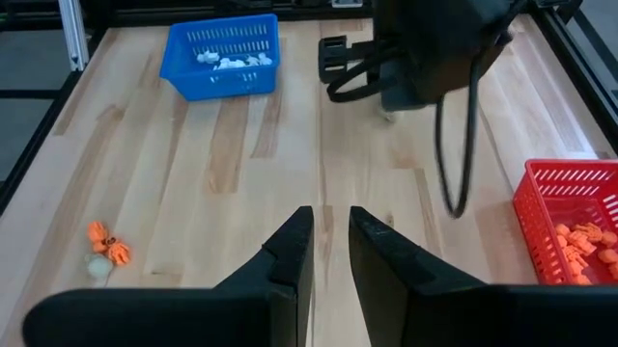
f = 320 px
**Question:** Under 60 centimeters from my fingertips to the red basket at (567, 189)? (yes/no)
**Answer:** yes

